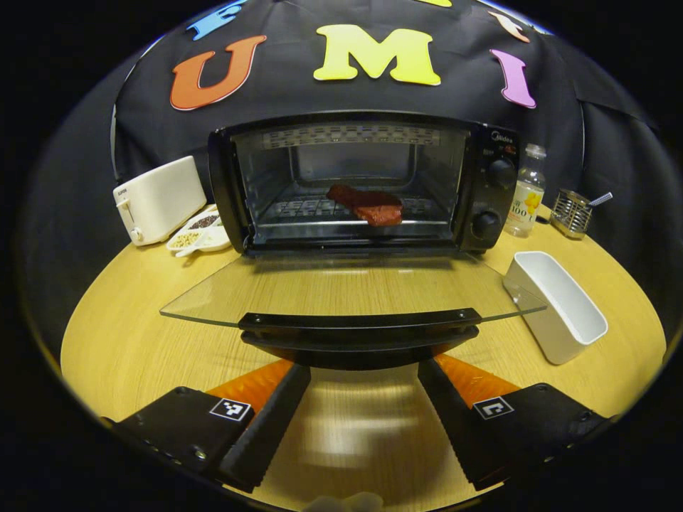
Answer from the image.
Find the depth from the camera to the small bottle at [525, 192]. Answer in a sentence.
The small bottle at [525, 192] appears at a camera distance of 25.1 centimetres.

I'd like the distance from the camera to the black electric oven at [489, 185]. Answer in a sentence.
The range from the camera to the black electric oven at [489, 185] is 18.5 centimetres.

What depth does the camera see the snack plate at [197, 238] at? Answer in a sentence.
Judging by eye, the snack plate at [197, 238] is 32.5 centimetres from the camera.

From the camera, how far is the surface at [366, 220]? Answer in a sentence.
The distance between the lens and the surface at [366, 220] is 23.9 centimetres.

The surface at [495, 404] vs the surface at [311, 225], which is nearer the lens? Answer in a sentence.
Between the surface at [495, 404] and the surface at [311, 225], the one more in the foreground is the surface at [495, 404].

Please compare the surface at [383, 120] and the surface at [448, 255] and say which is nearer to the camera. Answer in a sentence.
Of the surface at [383, 120] and the surface at [448, 255], nearest the camera position is the surface at [383, 120].

